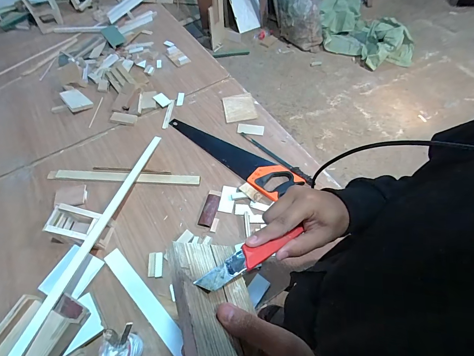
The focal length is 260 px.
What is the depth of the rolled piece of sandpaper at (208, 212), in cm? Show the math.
Opposite edges: (215, 194), (203, 226)
True size ≈ 10.3 cm
Size in the image = √((215 - 203)² + (226 - 194)²) = 34 px
Distance = focal length · true size / size in the image = 260 · 10.3 / 34 = 78.8 cm
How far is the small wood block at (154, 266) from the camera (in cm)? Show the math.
Opposite edges: (156, 252), (155, 277)
True size ≈ 6.8 cm
Size in the image = √((156 - 155)² + (277 - 252)²) = 25 px
Distance = focal length · true size / size in the image = 260 · 6.8 / 25 = 70.7 cm
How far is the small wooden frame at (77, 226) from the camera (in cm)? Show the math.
Opposite edges: (48, 218), (111, 236)
True size ≈ 18.0 cm
Size in the image = √((111 - 48)² + (236 - 218)²) = 66 px
Distance = focal length · true size / size in the image = 260 · 18.0 / 66 = 70.9 cm
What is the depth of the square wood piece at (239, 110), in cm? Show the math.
Opposite edges: (223, 111), (254, 105)
True size ≈ 12.1 cm
Size in the image = √((254 - 223)² + (111 - 105)²) = 32 px
Distance = focal length · true size / size in the image = 260 · 12.1 / 32 = 98.3 cm
